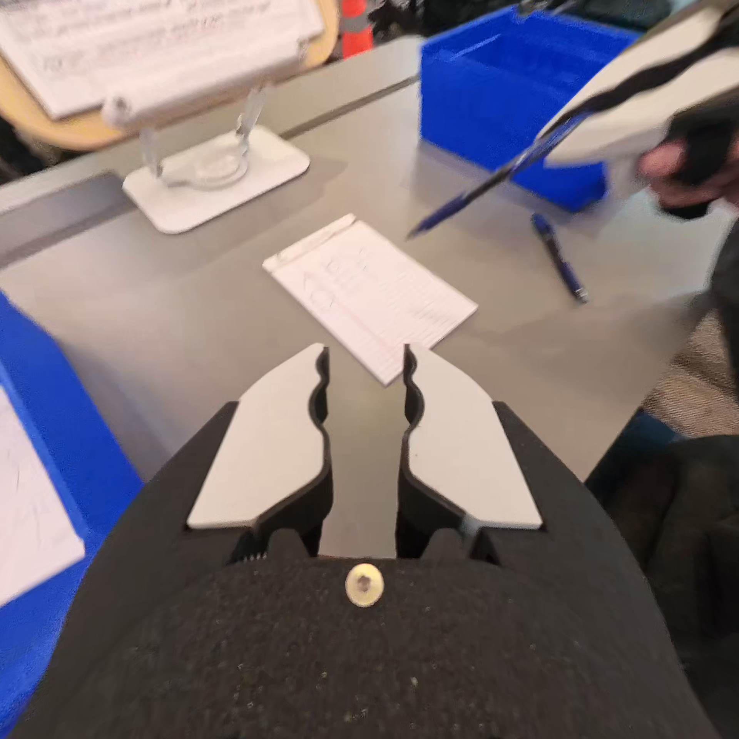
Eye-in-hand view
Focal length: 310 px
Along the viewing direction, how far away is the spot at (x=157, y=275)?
approximately 35.1 cm
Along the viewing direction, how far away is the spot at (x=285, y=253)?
approximately 35.9 cm
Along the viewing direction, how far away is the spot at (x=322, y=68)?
approximately 61.5 cm
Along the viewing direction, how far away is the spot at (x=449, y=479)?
approximately 7.0 cm
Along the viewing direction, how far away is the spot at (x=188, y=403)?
approximately 27.4 cm
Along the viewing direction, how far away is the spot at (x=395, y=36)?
approximately 259.8 cm
